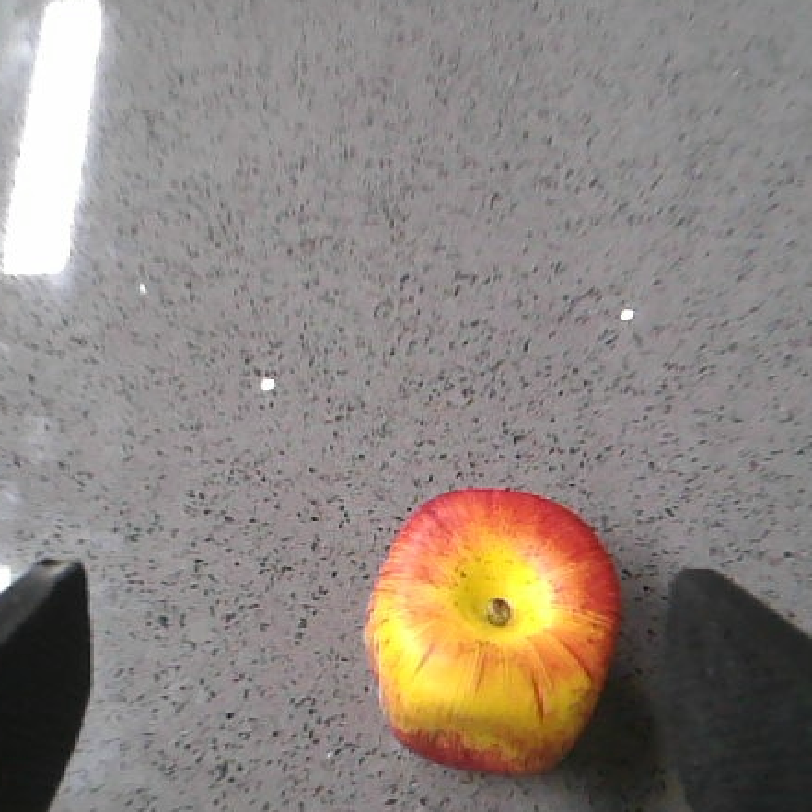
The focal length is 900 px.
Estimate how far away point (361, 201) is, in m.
0.370
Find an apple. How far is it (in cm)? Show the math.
Position in the image: (492, 606)
Edges: (461, 766), (520, 492)
Size in pixels = sqrt((520 - 461)^2 + (766 - 492)^2) = 280 px
Physical size ≈ 7.5 cm
Depth = focal length * physical size / size in pixels = 900 * 7.5 / 280 = 24.1 cm
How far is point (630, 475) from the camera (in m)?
0.309
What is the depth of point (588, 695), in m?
0.219
